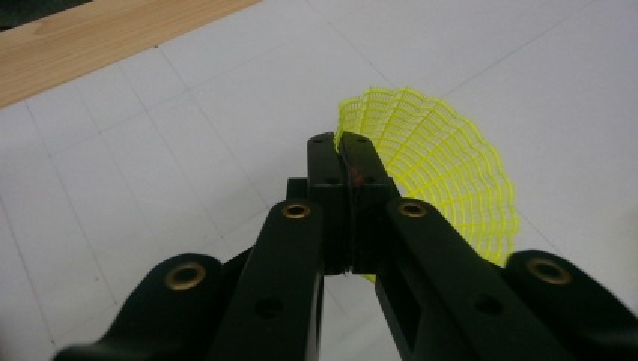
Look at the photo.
Let me check the distance from the spot at pixel (279,196) to the skirt at (440,164).
Answer: Looks like 9.1 cm.
I'd like the distance from the camera to the spot at pixel (410,75).
Answer: Maybe 23.7 cm.
Which of the two, the spot at pixel (397,17) or the skirt at (440,164), is further from the camera?
Answer: The spot at pixel (397,17).
Distance of the spot at pixel (462,163) from camera < 10 cm?
Answer: No
How far are the spot at pixel (324,68) and the spot at pixel (462,163) from each other?
Answer: About 12.8 cm apart.
the depth at the spot at pixel (279,196)?
Answer: That's 19.2 cm.
